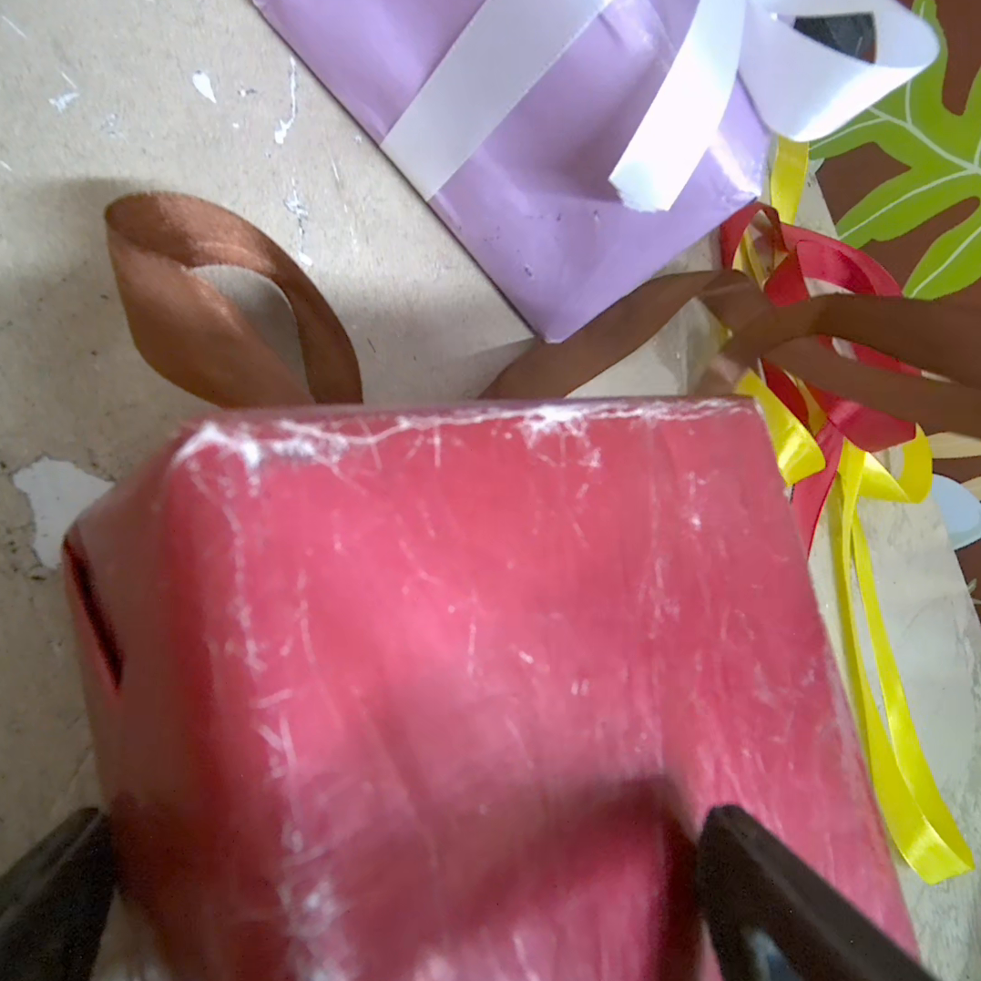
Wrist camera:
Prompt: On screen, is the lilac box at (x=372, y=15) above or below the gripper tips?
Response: above

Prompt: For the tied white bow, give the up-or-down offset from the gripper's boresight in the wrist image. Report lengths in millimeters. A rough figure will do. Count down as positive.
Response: -105

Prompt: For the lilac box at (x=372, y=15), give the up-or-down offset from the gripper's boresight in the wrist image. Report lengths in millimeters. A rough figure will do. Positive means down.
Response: -122

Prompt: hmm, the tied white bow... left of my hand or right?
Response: right

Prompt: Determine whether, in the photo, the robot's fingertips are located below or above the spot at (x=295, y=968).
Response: above

